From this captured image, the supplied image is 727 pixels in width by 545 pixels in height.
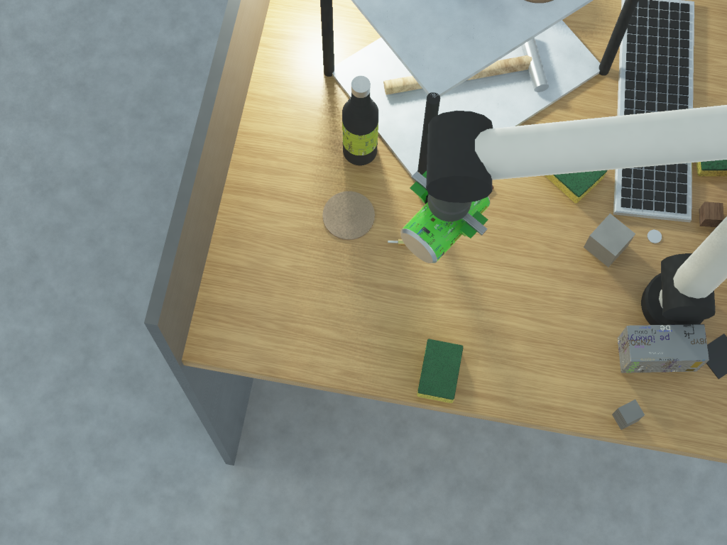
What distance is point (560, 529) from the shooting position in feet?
8.65

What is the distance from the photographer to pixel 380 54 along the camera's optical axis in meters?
2.03

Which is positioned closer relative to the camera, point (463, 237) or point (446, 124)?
point (446, 124)

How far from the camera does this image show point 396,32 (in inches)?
66.46

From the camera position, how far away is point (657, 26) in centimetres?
205.1

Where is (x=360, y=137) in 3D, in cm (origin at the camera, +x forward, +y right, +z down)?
(186.6, -0.5, -22.2)

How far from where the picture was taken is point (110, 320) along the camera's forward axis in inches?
110.16

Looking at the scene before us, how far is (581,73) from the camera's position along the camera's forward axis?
202.2 centimetres

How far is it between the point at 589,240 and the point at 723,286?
238 mm

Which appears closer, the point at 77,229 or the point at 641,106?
the point at 641,106

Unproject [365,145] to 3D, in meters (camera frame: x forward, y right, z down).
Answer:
(1.895, 0.003, -0.212)

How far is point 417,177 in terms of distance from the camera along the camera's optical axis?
1538 millimetres

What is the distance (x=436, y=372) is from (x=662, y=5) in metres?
0.81

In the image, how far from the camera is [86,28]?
3079mm

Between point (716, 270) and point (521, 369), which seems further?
point (521, 369)

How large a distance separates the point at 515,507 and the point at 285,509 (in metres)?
0.54

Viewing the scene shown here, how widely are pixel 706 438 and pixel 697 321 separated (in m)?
0.19
